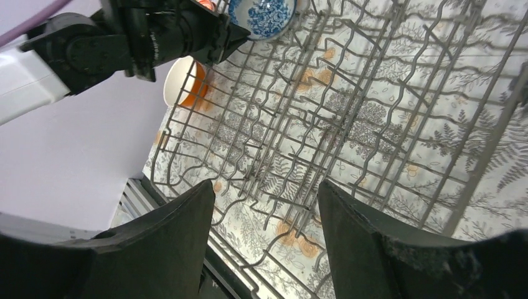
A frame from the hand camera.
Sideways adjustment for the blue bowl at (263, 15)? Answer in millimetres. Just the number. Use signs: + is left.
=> 5
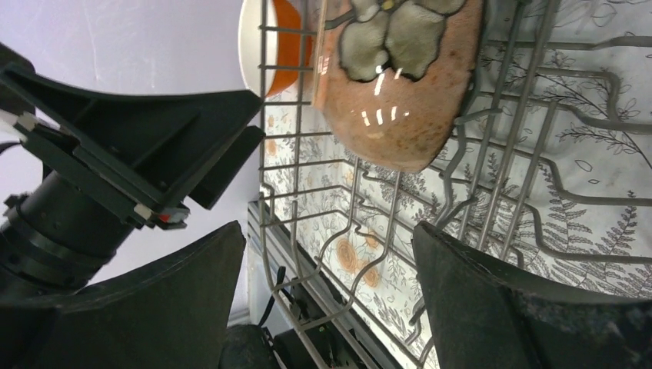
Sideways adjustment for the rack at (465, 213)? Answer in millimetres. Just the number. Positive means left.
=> -94
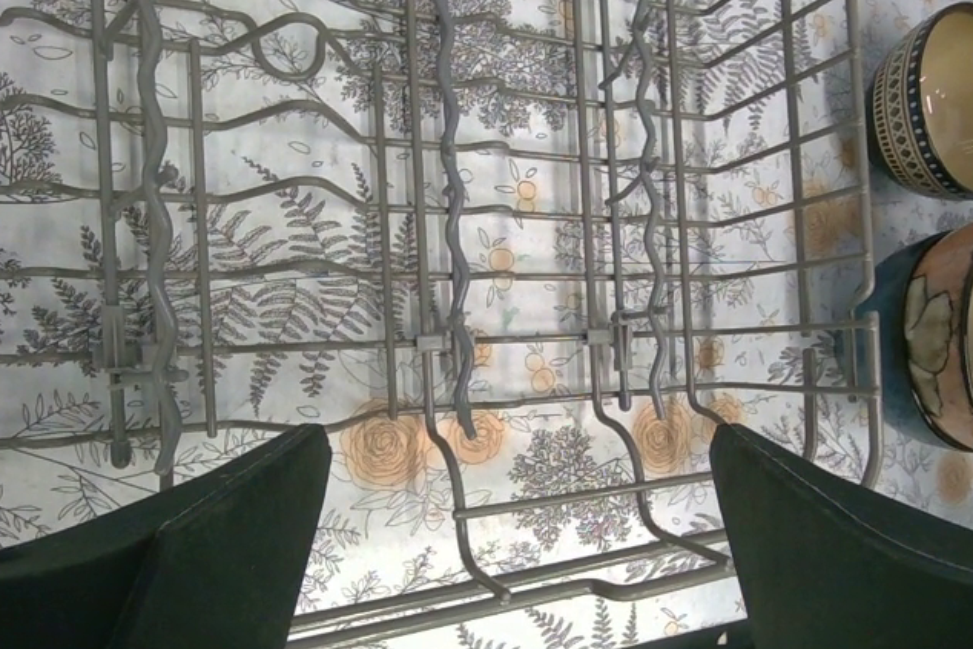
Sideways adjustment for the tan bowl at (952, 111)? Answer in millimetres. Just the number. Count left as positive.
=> -268
